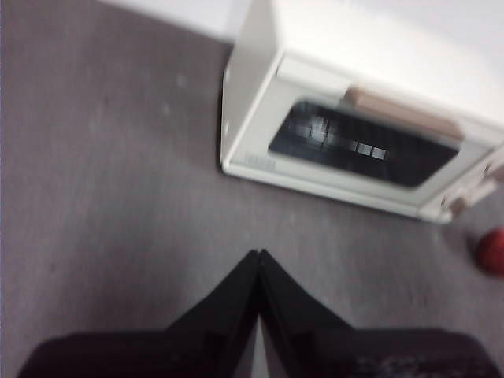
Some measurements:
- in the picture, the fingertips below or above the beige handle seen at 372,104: below
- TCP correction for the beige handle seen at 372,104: 0.109 m to the right, then 0.027 m up
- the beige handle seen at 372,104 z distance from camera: 0.344 m
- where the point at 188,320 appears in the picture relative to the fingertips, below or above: below
